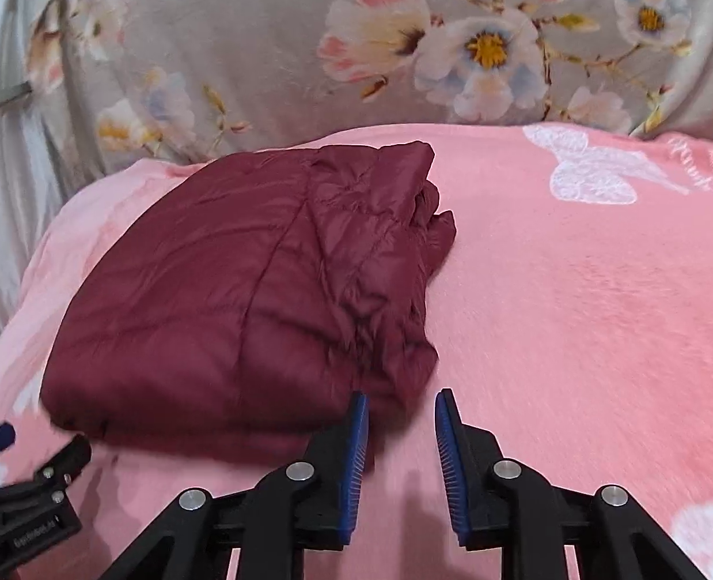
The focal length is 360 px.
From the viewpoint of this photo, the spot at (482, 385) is 0.171 metres away.
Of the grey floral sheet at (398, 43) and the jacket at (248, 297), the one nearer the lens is the jacket.
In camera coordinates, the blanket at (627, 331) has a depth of 0.171 metres.
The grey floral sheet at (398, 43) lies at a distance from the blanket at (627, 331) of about 0.503 metres.
